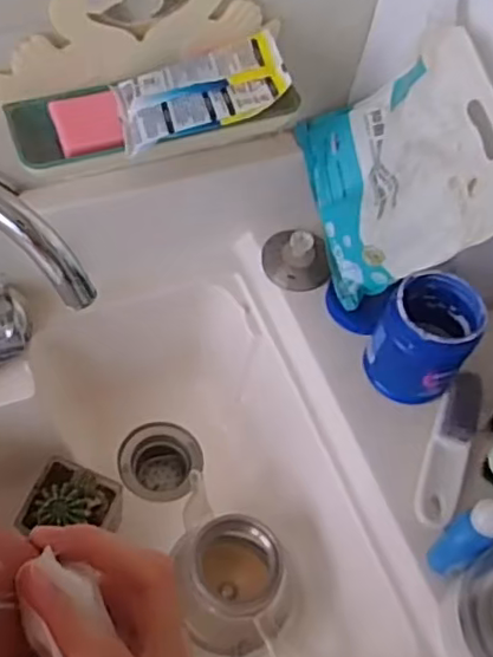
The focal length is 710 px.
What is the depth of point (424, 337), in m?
0.66
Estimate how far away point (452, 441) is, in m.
0.67
